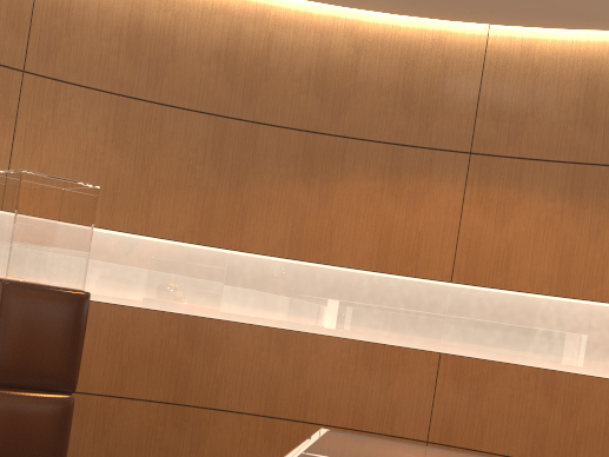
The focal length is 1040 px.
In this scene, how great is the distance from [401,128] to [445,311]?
1081mm

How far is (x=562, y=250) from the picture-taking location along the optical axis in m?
5.91

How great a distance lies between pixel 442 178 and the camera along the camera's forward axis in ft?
20.0

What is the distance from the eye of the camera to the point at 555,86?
6.04 metres

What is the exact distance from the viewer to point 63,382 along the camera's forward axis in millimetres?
4744

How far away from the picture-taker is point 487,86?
6.12 m

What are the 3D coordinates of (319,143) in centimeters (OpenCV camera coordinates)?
(8, -49, 611)

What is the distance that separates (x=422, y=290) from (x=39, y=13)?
8.57 ft

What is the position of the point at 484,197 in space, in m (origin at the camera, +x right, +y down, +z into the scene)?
(1.02, -0.17, 6.05)

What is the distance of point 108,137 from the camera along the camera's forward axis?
18.9ft

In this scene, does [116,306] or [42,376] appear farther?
[116,306]

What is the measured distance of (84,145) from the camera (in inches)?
224

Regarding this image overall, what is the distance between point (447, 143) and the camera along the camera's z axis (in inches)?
241

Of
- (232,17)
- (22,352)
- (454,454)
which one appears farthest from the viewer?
(232,17)

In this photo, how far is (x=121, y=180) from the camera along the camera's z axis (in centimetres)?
578

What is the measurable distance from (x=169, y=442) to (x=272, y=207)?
4.82 ft

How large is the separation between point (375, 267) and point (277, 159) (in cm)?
84

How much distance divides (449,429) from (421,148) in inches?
63.4

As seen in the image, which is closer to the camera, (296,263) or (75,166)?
(75,166)

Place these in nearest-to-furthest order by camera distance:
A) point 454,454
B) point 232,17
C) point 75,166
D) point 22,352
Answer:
point 454,454, point 22,352, point 75,166, point 232,17

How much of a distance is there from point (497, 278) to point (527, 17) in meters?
1.43

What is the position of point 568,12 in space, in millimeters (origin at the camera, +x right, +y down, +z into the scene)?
(1367, -1119, 5677)
